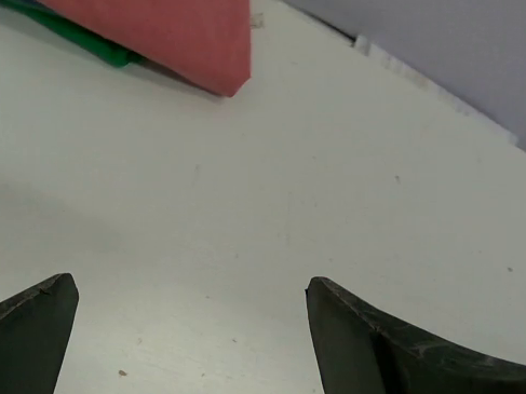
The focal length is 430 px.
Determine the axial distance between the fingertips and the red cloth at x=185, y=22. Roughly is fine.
Around 34 cm to go.

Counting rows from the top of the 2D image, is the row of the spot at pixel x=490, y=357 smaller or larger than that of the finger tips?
The row number is larger for the spot at pixel x=490, y=357.

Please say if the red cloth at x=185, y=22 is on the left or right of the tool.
Looks like left.

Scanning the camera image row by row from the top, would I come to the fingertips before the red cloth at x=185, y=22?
No.

